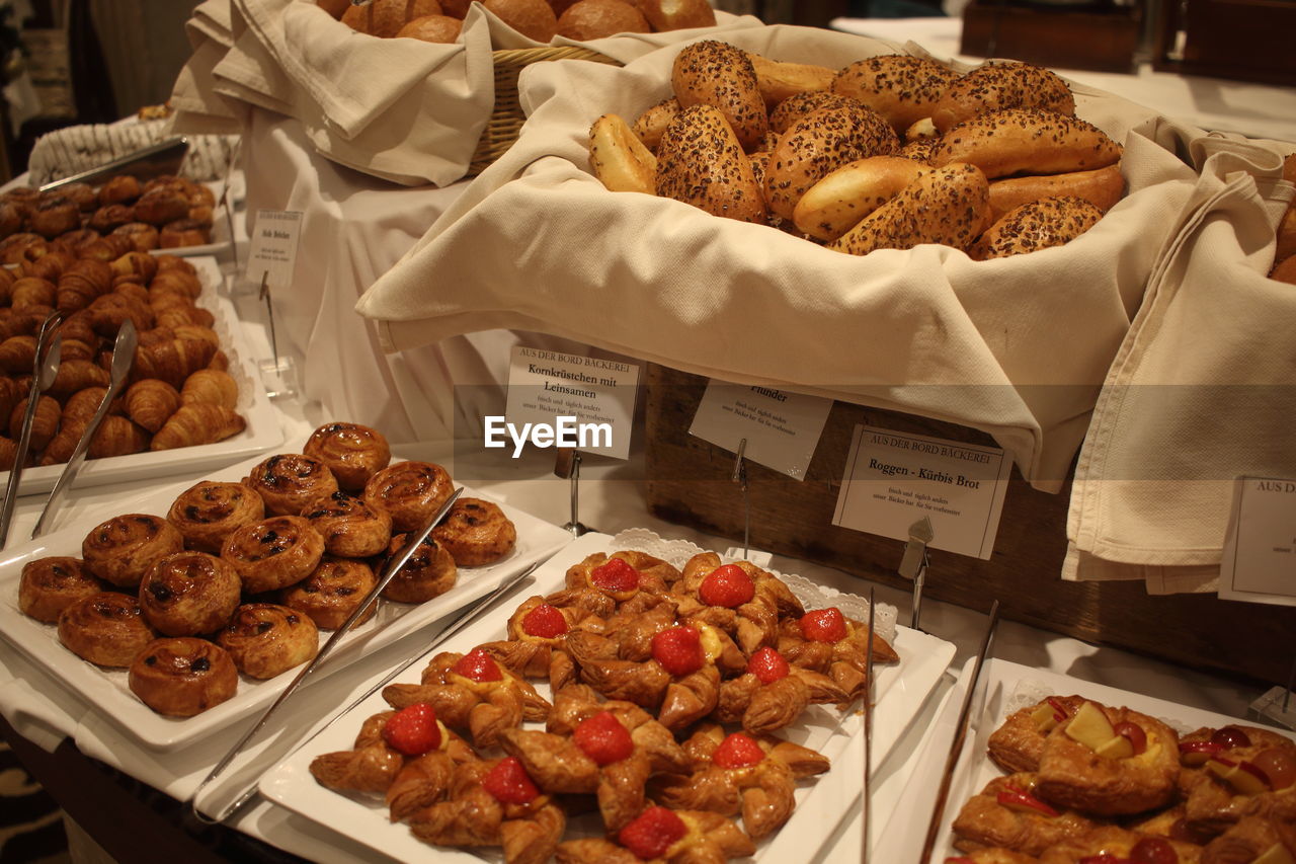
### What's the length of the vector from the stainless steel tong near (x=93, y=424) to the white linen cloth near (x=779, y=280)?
roughly 472 mm

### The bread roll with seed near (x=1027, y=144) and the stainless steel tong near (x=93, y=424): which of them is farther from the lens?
I'd go with the stainless steel tong.

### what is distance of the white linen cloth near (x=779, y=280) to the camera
About 649 mm from the camera.

